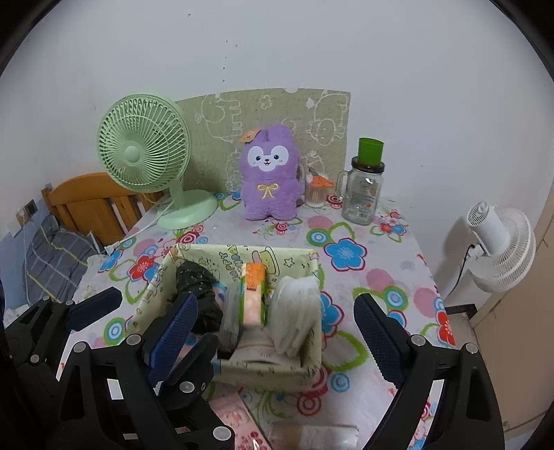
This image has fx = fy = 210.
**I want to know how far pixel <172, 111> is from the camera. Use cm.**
29.4 cm

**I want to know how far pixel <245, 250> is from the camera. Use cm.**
26.9 cm

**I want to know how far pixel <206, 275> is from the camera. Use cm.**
26.3 cm

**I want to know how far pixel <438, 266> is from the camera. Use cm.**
68.5 cm

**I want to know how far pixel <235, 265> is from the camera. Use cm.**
28.1 cm

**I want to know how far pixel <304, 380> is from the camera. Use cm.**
15.6 cm

